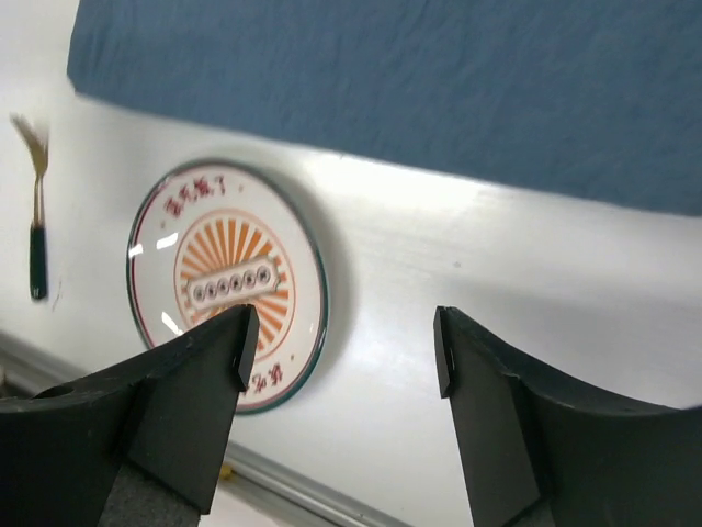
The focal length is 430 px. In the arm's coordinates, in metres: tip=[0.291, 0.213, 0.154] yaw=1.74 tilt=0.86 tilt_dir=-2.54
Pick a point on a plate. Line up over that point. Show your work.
Plate: pixel (219, 275)
Spot straight below the gripper: (451, 267)
Gap right in the image: about -0.188 m
Gap up in the image: about -0.016 m
Image right, in the arm's axes = (cos(yaw), sin(yaw)) = (cos(1.74), sin(1.74)) = (-0.168, 0.986)
Image up, in the arm's axes = (-sin(yaw), cos(yaw)) = (-0.986, -0.168)
Move = gap right * image right + gap up * image up = -0.188 * (-0.168, 0.986) + (-0.016) * (-0.986, -0.168) = (0.047, -0.183) m
Goal = tip + move = (0.291, 0.213) + (0.047, -0.183) = (0.338, 0.030) m
Length of the move = sqrt(0.047^2 + (-0.183)^2) = 0.189 m
Lined up already (within 0.02 m)? 0.189 >= 0.02, so no
